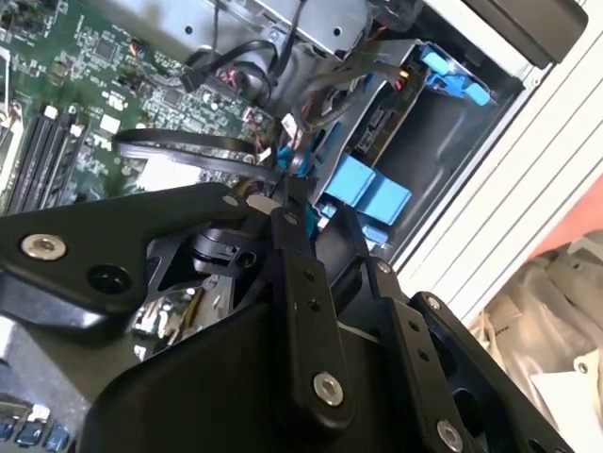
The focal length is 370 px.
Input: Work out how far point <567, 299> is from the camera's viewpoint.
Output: 68.9 cm
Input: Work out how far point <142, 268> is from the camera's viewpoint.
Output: 7.2 cm
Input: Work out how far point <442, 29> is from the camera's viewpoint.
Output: 20.3 cm
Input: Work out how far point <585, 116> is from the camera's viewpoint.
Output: 40.8 cm
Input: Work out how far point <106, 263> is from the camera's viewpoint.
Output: 6.8 cm
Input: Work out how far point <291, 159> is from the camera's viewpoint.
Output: 25.3 cm
